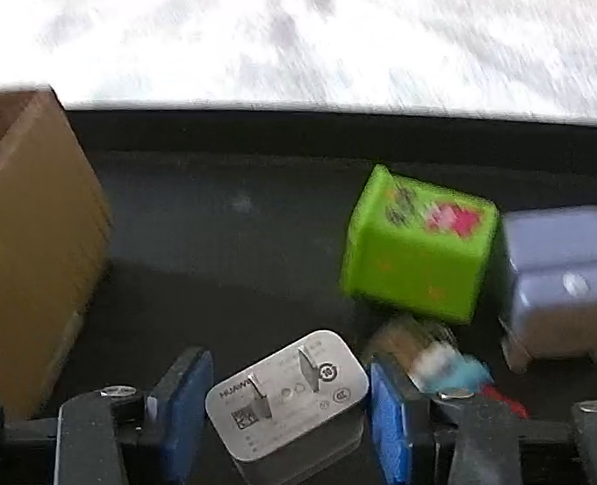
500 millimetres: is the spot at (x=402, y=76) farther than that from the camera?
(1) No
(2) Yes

(1) No

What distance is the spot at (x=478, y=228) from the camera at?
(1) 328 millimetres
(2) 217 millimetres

(2) 217 millimetres

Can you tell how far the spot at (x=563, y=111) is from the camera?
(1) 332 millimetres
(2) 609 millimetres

(1) 332 millimetres

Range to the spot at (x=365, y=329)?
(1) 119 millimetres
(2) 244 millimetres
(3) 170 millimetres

(2) 244 millimetres

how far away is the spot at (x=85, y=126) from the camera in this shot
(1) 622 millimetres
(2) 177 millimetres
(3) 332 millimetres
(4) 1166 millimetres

(3) 332 millimetres

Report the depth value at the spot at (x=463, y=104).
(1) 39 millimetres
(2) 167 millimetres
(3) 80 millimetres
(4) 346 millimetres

(4) 346 millimetres

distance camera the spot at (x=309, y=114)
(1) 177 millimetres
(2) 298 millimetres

(2) 298 millimetres

